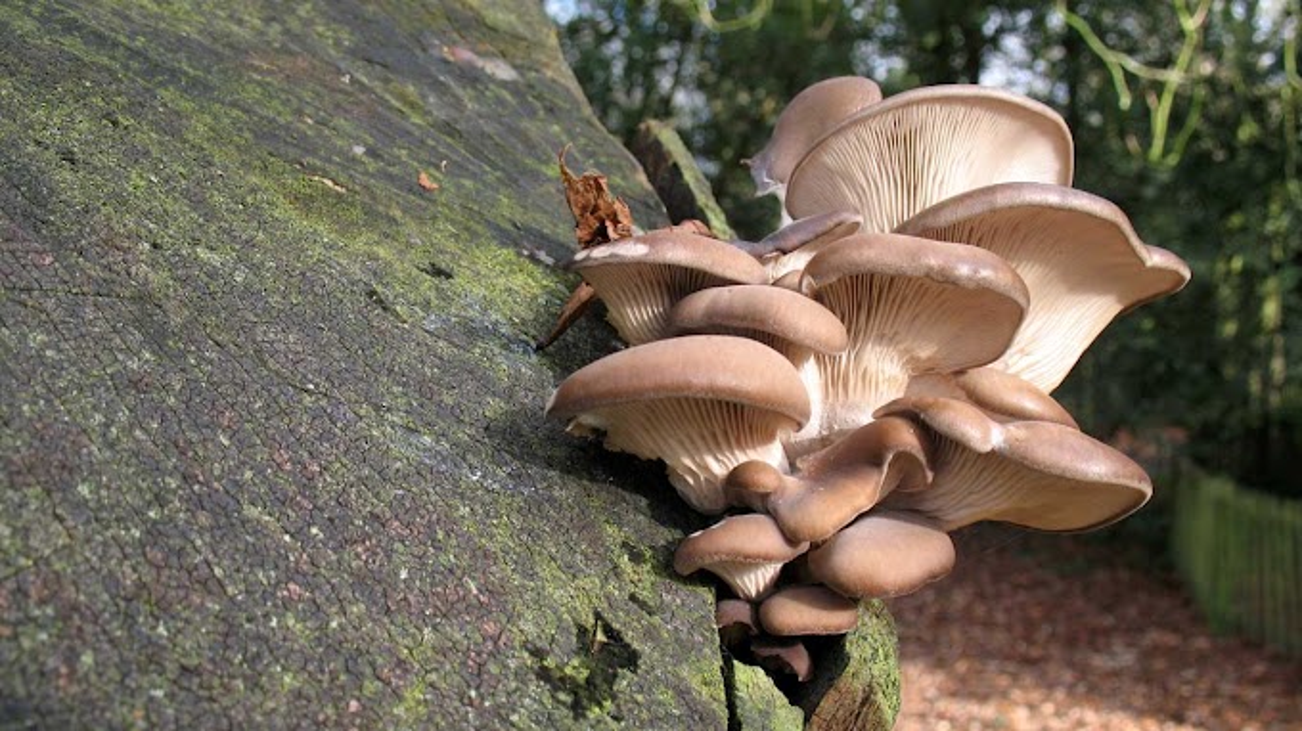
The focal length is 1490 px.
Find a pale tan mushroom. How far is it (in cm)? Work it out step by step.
Position in the image: (1057, 265)
Edges: (939, 203), (1134, 307)
Apparent size = √((1134 - 939)² + (307 - 203)²) = 221 px
Physical size ≈ 7.0 cm
Depth = focal length × physical size / apparent size = 1490 × 7.0 / 221 = 47.2 cm
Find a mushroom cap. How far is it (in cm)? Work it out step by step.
Position in the image: (927, 154)
Edges: (789, 184), (1065, 123)
Apparent size = √((1065 - 789)² + (184 - 123)²) = 283 px
Physical size ≈ 9.4 cm
Depth = focal length × physical size / apparent size = 1490 × 9.4 / 283 = 49.5 cm
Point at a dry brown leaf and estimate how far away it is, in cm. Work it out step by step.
Position in the image: (594, 207)
Edges: (560, 155), (615, 238)
Apparent size = √((615 - 560)² + (238 - 155)²) = 100 px
Physical size ≈ 3.3 cm
Depth = focal length × physical size / apparent size = 1490 × 3.3 / 100 = 49.2 cm
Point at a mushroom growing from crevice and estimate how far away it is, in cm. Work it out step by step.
Position in the image: (870, 354)
Edges: (674, 555), (1071, 159)
Apparent size = √((1071 - 674)² + (555 - 159)²) = 561 px
Physical size ≈ 16.5 cm
Depth = focal length × physical size / apparent size = 1490 × 16.5 / 561 = 43.8 cm
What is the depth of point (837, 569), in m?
0.41
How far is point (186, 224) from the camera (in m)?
0.42
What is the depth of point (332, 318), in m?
0.42
